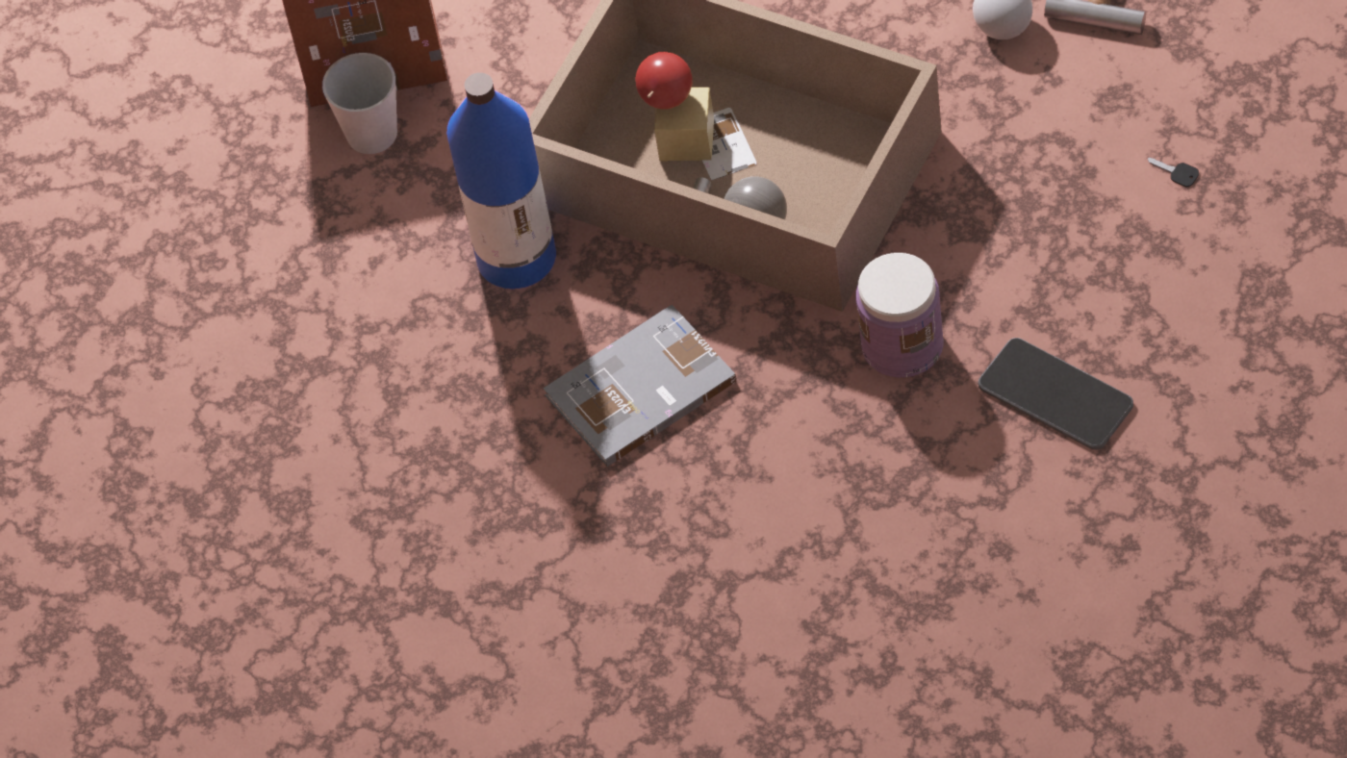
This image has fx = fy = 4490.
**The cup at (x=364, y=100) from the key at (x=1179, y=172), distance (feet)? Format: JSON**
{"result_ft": 3.0}

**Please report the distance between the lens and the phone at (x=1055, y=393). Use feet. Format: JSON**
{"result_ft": 15.5}

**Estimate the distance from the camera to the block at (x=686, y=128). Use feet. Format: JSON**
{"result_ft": 16.1}

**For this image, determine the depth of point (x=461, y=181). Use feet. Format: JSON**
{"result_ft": 15.6}

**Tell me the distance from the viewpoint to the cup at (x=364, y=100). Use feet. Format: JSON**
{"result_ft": 16.5}

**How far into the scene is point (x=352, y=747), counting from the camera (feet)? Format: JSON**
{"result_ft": 15.1}

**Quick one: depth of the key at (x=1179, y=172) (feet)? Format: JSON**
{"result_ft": 16.0}

